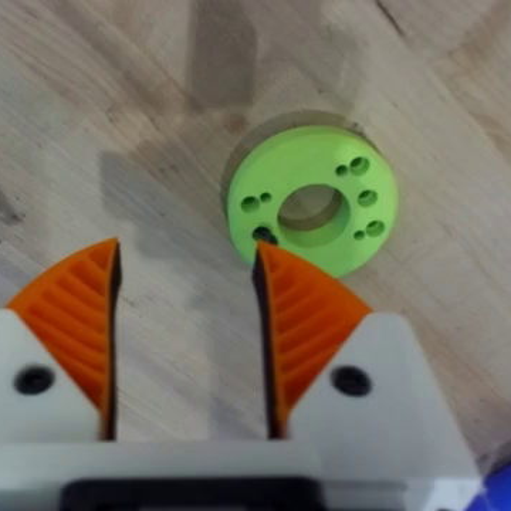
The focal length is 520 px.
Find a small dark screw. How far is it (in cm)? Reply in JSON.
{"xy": [36, 376], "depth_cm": 13.9}
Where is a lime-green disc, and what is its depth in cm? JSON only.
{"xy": [312, 155], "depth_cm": 25.9}
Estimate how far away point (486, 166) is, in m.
0.282
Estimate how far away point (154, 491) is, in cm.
10.1
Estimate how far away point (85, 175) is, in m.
0.287
